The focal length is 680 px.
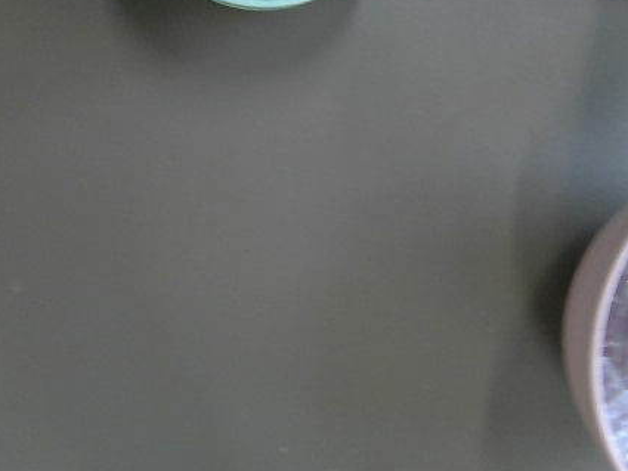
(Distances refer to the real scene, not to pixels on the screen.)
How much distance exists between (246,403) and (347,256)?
3.94 inches

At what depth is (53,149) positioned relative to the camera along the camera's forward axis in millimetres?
362

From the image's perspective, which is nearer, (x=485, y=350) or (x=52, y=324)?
(x=52, y=324)

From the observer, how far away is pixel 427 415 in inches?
15.41

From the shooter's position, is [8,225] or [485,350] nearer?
[8,225]

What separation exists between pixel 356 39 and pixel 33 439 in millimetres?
281

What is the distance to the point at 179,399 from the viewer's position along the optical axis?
37.6 centimetres

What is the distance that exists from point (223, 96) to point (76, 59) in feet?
0.263

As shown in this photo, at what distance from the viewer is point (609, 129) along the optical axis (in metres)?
0.395

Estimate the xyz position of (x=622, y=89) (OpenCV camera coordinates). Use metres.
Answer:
(0.177, -0.084, 0.395)

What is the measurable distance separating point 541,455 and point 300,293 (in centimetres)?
17.1

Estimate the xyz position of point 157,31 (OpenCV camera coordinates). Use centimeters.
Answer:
(-8.4, -10.9, 36.5)

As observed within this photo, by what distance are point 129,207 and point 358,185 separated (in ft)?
0.413

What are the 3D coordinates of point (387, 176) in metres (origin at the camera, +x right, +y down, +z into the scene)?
(0.041, -0.033, 0.382)

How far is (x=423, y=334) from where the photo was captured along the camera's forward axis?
1.276 feet

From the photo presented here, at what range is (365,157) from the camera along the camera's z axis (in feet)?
1.248

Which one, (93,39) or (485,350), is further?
(485,350)

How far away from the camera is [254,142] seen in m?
0.373

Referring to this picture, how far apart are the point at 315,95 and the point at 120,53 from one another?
107 mm

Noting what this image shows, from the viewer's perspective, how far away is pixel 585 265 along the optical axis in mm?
339

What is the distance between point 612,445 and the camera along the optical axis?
0.989 feet
